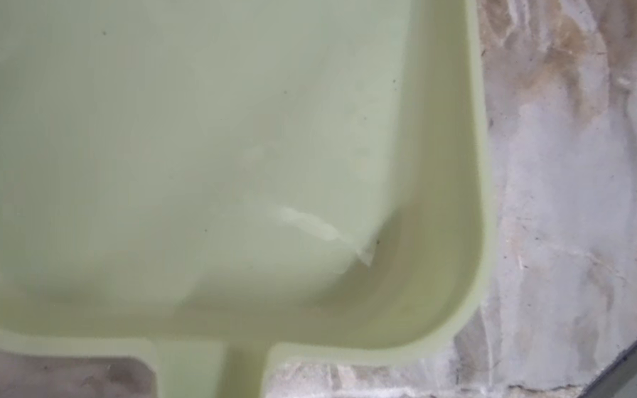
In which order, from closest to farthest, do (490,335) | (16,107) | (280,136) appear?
(16,107), (280,136), (490,335)

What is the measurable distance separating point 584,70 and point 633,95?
17 millimetres

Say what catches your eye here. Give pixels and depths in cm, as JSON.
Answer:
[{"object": "pale green plastic dustpan", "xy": [183, 105], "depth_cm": 11.6}]

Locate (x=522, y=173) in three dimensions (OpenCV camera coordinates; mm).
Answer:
(56, -6, 159)

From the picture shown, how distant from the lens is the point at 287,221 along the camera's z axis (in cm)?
12.0

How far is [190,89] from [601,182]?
124 mm

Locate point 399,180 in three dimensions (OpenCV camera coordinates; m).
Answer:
(0.018, -0.004, 0.130)

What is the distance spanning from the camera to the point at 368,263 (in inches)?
4.86

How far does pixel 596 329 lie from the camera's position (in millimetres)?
167

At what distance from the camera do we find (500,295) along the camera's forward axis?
0.519ft

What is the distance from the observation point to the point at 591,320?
0.167 meters

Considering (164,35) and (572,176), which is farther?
(572,176)

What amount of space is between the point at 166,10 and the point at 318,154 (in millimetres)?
52

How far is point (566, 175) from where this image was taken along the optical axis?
0.535ft

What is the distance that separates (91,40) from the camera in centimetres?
11.0

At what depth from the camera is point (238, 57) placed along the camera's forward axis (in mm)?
123

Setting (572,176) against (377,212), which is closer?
(377,212)

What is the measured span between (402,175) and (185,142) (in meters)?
0.055
